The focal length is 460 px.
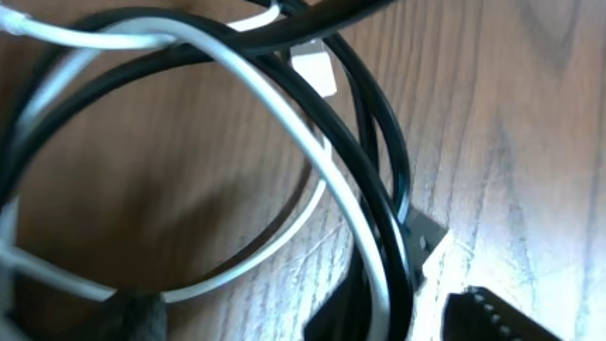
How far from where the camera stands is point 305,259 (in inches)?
5.99

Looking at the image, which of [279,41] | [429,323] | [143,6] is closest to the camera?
[279,41]

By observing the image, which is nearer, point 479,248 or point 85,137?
point 85,137

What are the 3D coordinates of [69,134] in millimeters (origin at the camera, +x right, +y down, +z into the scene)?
(-66, -10, 130)

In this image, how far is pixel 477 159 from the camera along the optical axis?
186mm

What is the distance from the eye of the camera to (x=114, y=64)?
137mm

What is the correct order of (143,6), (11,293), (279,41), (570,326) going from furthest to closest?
1. (570,326)
2. (143,6)
3. (11,293)
4. (279,41)

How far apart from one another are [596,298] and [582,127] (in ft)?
0.26

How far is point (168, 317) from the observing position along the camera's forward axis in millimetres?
134

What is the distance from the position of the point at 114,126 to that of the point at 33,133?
0.02 metres

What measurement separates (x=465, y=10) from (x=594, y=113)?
8.5cm

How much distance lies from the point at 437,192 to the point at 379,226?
0.323ft

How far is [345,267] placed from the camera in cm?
15.7

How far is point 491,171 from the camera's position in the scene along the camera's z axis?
7.41 inches

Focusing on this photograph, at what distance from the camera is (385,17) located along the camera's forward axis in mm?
178

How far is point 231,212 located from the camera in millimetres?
145

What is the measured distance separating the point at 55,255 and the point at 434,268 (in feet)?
0.41

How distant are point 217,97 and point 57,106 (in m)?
0.05

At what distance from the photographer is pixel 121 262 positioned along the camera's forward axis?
13.1 centimetres

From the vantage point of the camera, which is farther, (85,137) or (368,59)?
(368,59)

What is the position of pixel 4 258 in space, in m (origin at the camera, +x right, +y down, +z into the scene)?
(-0.076, 0.022, 0.118)

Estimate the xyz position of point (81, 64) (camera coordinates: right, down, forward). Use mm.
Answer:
(-64, -31, 130)

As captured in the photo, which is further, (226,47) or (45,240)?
(45,240)
